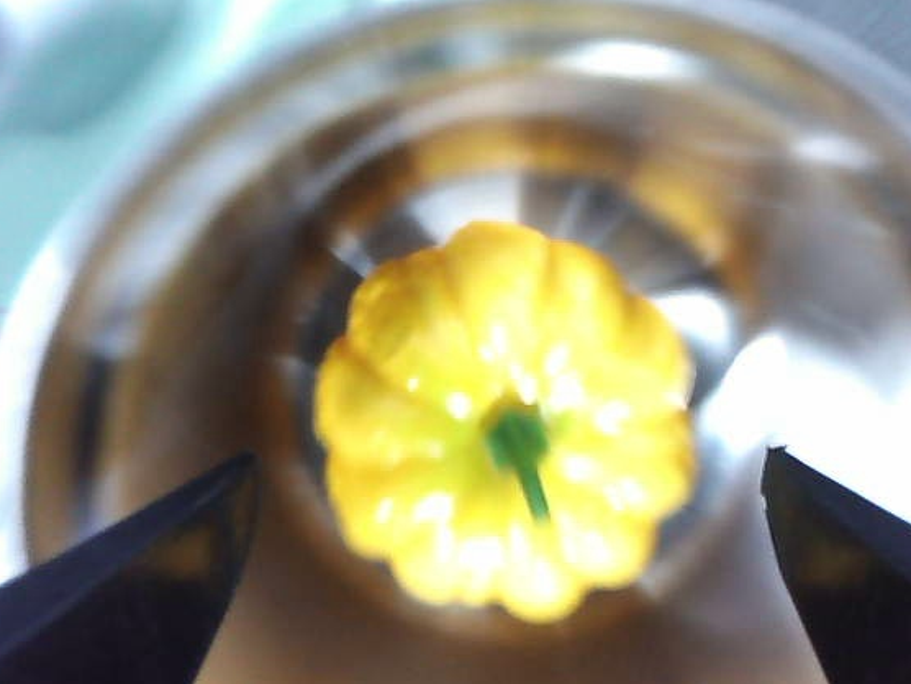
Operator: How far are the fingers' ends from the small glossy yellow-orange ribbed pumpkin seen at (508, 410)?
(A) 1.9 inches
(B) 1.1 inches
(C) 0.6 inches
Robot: C
